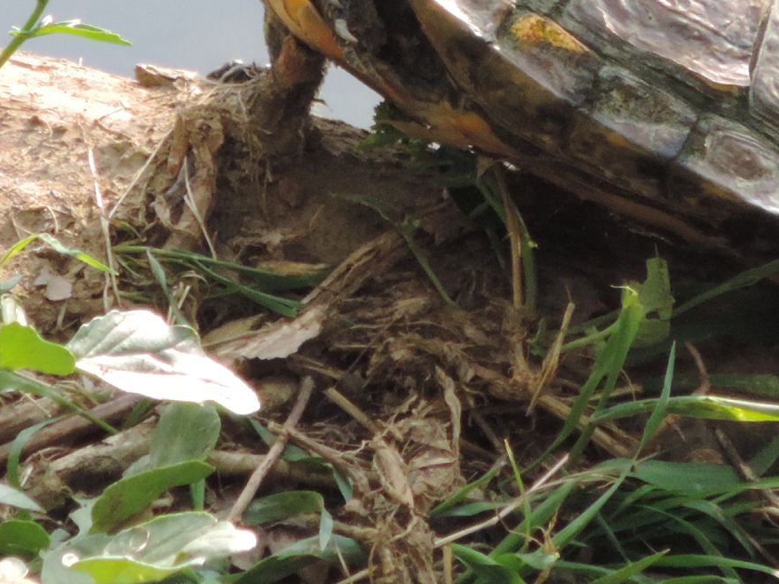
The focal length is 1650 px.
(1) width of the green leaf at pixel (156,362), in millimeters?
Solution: Probably around 16 mm.
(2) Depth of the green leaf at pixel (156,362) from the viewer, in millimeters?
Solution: Its depth is about 365 mm.
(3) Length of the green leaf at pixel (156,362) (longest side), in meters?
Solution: It measures roughly 0.043 m.
